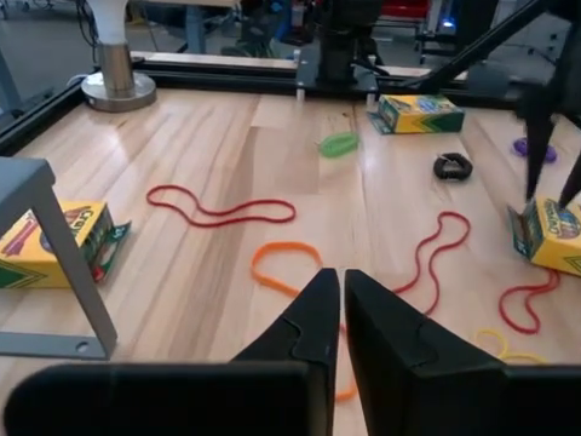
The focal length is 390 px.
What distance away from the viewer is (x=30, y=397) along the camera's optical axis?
3.6 cm

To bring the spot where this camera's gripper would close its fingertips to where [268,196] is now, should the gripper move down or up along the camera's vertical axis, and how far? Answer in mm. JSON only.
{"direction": "up", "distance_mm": 41}

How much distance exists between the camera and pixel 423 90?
0.590m

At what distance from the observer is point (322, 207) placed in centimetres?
38.1

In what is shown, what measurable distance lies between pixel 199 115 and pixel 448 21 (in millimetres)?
3745

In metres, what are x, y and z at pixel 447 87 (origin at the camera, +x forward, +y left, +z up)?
(0.610, -0.248, 0.206)

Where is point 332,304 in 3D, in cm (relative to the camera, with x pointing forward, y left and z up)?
(8.2, -0.9, -1.8)

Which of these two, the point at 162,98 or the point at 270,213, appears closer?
the point at 270,213

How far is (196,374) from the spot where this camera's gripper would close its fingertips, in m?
0.077

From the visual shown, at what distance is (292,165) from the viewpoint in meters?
0.443

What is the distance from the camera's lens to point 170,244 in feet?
1.100

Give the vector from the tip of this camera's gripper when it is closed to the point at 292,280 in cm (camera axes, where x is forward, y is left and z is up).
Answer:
(19.7, 1.3, -2.8)

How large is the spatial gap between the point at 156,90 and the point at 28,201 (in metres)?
0.496

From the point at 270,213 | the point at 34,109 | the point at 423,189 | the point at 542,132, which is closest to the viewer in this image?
the point at 542,132

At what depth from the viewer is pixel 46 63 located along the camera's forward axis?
2.930 meters

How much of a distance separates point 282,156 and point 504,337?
293mm

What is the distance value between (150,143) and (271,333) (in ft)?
1.484

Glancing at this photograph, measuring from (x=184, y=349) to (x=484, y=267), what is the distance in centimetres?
24.4

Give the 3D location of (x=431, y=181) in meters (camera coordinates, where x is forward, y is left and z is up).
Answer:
(0.425, -0.155, 0.041)

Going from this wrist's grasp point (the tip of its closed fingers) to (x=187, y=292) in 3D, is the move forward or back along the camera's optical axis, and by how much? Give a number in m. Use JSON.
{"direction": "forward", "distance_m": 0.185}

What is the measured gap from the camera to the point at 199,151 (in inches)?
18.24

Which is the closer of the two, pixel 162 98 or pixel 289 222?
pixel 289 222

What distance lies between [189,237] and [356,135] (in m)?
0.253

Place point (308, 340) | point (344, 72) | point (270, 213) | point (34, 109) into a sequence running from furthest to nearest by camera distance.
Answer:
1. point (344, 72)
2. point (34, 109)
3. point (270, 213)
4. point (308, 340)

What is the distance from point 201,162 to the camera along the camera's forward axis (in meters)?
0.443

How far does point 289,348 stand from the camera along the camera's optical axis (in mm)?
63

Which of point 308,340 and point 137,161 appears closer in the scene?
point 308,340
